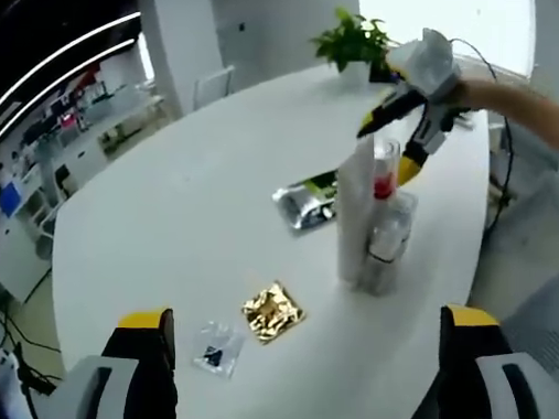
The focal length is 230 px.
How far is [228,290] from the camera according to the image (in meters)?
0.30

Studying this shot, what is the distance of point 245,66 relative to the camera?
2.77 meters

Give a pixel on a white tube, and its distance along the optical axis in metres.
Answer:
(351, 211), 0.179 metres

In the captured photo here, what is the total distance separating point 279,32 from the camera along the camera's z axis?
2.19 meters

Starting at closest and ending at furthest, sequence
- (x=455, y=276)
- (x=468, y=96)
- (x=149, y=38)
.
(x=468, y=96), (x=455, y=276), (x=149, y=38)

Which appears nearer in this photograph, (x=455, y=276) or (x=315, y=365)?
(x=315, y=365)

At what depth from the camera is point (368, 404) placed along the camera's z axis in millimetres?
164

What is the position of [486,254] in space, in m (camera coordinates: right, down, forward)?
(0.322, 0.071, 0.253)

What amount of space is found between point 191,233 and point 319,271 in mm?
239

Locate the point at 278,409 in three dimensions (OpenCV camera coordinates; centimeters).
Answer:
(-0.7, 21.1, 18.0)

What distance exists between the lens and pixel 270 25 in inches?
85.07

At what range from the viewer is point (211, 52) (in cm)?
220.9

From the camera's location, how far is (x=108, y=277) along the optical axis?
0.35 m

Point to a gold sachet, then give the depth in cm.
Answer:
(271, 310), 27.1 cm

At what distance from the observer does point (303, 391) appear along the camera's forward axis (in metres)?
0.19

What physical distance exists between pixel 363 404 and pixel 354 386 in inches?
0.94

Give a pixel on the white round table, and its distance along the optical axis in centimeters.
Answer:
(187,215), 43.9 centimeters

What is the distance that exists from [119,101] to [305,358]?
9.744ft

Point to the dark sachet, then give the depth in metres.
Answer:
(303,201), 0.404 metres

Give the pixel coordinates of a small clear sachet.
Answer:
[217,348]

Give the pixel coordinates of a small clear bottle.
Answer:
(387,243)

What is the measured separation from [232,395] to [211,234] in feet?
0.85
